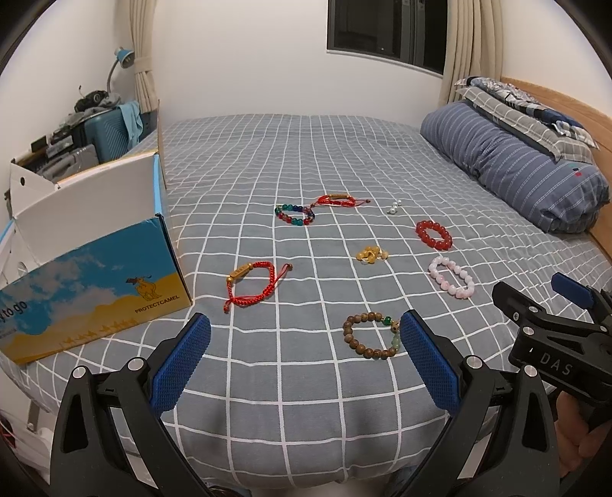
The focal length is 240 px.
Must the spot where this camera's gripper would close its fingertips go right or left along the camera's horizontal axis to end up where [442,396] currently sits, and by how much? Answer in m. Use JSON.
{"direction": "right", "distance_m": 0.048}

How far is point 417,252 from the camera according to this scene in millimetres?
316

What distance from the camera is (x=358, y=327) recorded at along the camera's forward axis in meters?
0.218

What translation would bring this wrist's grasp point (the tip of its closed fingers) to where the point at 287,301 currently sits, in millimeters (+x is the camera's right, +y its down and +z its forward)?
(-17, 18, 115)

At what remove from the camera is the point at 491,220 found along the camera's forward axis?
1.363 ft

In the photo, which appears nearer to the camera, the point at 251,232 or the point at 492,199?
the point at 251,232

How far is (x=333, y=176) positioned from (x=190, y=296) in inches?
17.52

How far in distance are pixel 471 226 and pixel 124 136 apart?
134.7 centimetres

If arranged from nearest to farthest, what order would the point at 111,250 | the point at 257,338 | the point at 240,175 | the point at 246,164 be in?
1. the point at 111,250
2. the point at 257,338
3. the point at 240,175
4. the point at 246,164

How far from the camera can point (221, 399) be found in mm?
157

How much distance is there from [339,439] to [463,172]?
0.964 m

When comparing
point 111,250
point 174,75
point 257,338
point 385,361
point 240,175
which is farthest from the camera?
point 174,75

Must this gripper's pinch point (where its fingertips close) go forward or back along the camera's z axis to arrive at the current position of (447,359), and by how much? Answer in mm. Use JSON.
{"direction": "back", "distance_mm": 65}

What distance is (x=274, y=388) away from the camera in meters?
0.169

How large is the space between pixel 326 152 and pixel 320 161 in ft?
0.364

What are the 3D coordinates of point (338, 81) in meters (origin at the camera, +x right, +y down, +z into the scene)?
(0.178, -0.884, 0.984)

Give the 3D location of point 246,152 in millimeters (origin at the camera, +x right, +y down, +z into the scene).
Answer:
(-189, -327, 714)

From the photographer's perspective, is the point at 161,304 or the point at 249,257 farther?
the point at 249,257

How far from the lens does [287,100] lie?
104.3 cm

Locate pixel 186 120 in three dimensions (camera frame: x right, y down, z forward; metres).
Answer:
(-0.636, -0.706, 1.012)

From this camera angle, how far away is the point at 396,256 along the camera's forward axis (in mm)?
307

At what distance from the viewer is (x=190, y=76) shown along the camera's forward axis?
891 mm

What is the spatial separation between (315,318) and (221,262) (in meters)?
0.136

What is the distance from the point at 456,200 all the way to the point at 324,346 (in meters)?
0.514

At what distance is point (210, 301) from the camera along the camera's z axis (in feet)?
0.766

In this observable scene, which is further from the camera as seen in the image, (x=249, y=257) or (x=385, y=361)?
(x=249, y=257)

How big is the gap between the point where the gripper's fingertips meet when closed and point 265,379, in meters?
0.091
